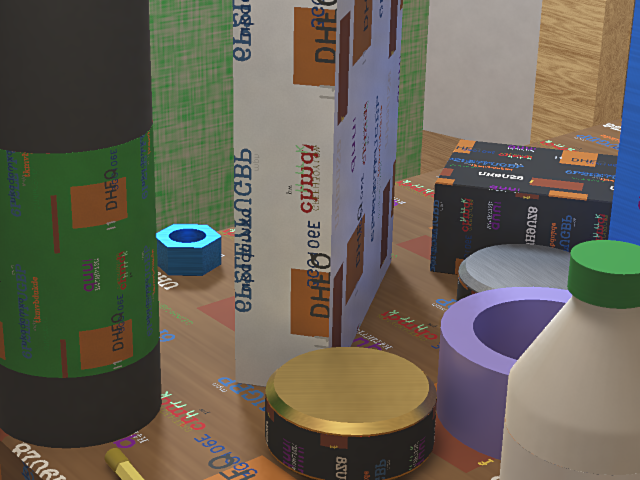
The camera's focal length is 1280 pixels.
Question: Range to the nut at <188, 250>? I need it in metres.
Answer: Its depth is about 0.828 m.

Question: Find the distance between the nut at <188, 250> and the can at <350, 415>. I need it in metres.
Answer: 0.253 m or so.

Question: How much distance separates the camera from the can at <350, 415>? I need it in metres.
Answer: 0.607 m or so.

